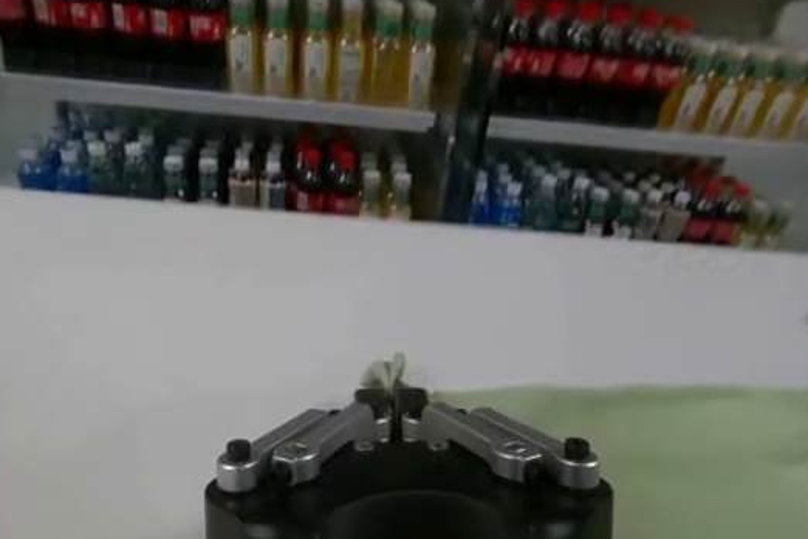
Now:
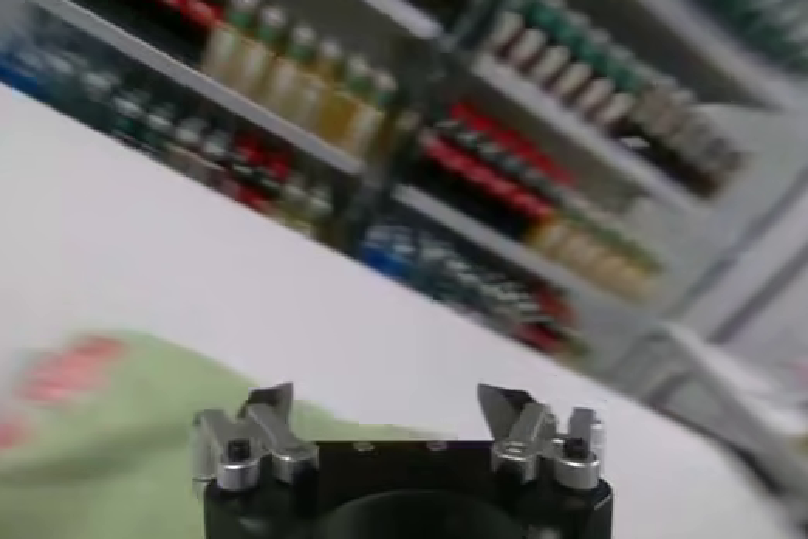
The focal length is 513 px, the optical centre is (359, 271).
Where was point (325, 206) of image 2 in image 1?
[407, 178]
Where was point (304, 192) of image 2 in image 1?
[378, 173]
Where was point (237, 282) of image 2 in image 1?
[368, 336]
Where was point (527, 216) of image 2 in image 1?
[655, 90]
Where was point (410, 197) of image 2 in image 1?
[503, 128]
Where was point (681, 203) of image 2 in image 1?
out of view
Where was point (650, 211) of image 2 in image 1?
[805, 15]
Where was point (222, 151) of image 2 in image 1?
[278, 165]
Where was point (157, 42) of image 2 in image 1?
[174, 81]
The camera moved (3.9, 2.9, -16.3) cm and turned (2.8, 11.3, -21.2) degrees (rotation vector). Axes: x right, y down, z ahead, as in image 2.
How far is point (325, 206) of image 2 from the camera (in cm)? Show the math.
In image 1: (407, 178)
Lens distortion: small
Without the rotation = (407, 178) rotated by (-2.8, -11.3, 21.2) degrees = (333, 208)
Shift in x = 333 − 325 = 8 px, too small to triangulate
Depth by eye ≈ 134.2 cm
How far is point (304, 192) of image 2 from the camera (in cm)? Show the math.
In image 1: (378, 173)
Lens distortion: small
Without the rotation = (378, 173) rotated by (-2.8, -11.3, 21.2) degrees = (308, 193)
Shift in x = 308 − 304 = 4 px, too small to triangulate
Depth by eye ≈ 135.6 cm
